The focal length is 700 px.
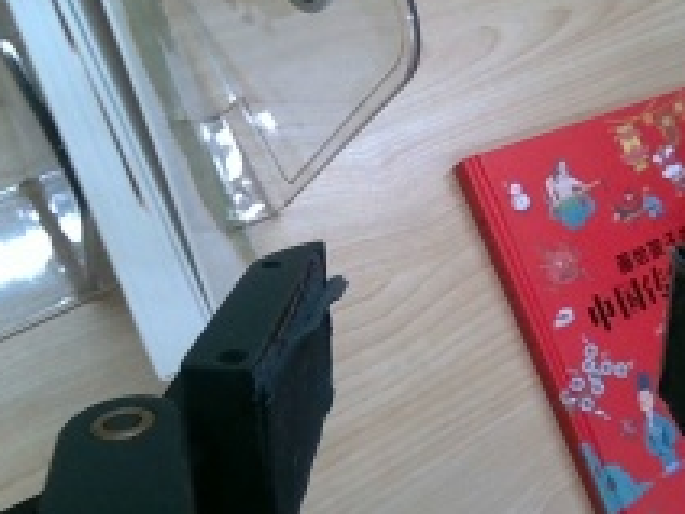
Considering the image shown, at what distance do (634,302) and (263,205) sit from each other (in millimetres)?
183

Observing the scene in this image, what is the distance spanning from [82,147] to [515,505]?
23.6cm

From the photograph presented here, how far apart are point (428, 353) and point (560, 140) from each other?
4.90 inches

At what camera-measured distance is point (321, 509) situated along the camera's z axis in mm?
272

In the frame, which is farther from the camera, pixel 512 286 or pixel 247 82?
pixel 512 286

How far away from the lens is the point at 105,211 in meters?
0.147

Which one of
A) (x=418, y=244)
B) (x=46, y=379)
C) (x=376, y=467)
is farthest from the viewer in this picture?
(x=418, y=244)

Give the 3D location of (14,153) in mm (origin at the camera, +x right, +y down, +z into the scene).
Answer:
(-116, -37, 268)

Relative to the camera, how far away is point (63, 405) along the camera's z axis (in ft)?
0.836

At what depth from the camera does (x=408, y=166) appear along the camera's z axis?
31.6 cm

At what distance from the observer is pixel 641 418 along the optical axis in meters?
0.313

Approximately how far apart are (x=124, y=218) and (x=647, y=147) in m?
0.290

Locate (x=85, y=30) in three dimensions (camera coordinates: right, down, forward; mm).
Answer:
(-52, -47, 154)

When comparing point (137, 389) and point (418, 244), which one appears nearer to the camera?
point (137, 389)

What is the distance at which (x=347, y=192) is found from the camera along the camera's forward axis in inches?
11.97

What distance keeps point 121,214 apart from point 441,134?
0.670ft

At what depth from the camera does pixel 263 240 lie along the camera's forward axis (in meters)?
0.289

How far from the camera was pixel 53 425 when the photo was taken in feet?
0.829

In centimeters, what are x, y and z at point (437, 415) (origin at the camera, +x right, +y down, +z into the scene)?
(4.1, 6.8, 29.5)

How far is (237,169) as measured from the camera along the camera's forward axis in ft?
0.942

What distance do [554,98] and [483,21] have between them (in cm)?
5.3

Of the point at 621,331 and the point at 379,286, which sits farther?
the point at 621,331

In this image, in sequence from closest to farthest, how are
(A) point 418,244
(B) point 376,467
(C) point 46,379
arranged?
(C) point 46,379 → (B) point 376,467 → (A) point 418,244
